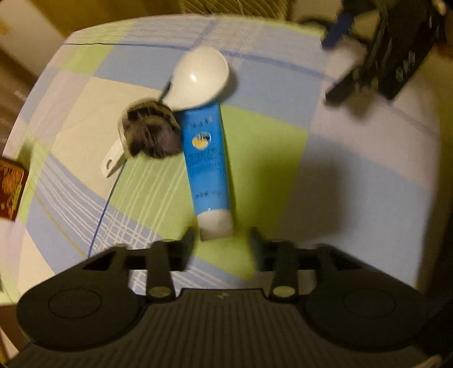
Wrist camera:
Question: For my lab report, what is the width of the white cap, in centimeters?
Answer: 2.6 centimetres

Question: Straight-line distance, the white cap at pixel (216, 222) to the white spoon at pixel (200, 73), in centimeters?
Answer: 14.7 centimetres

